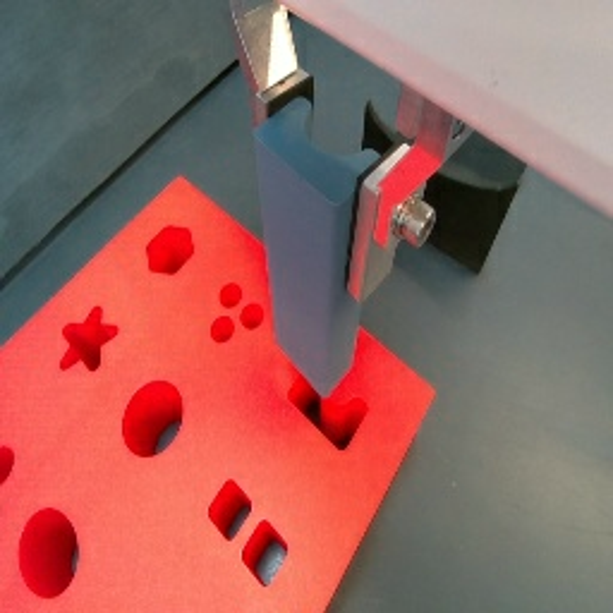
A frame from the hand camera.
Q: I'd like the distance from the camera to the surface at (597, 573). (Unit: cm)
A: 22.0
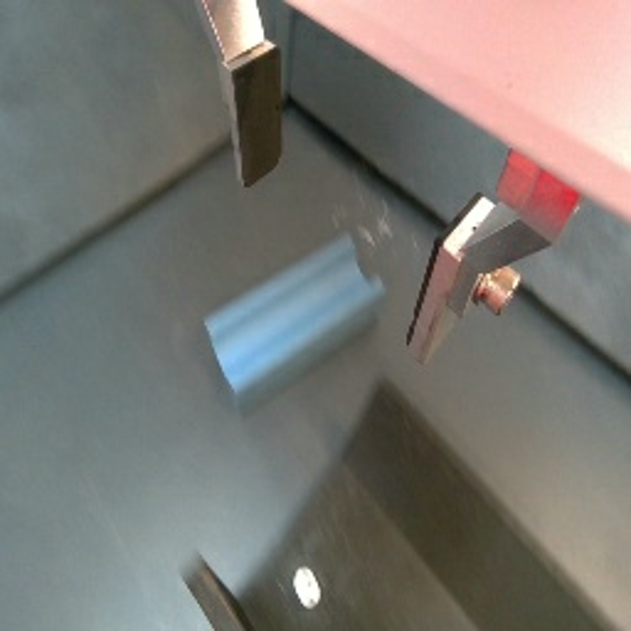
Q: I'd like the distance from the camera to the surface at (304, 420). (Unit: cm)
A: 21.8
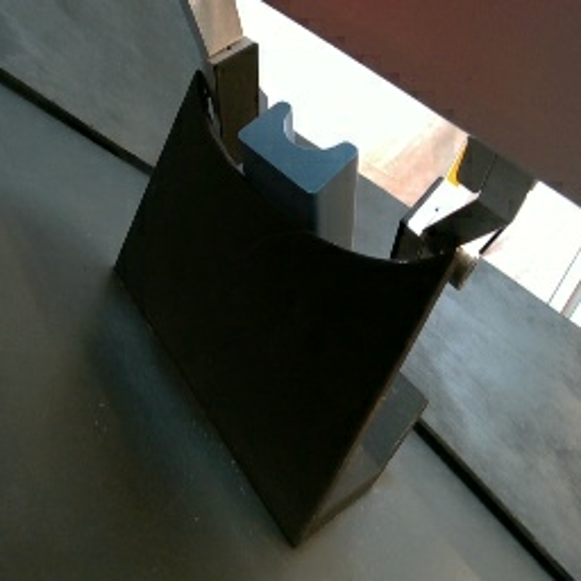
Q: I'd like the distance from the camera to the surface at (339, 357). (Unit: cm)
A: 10.1
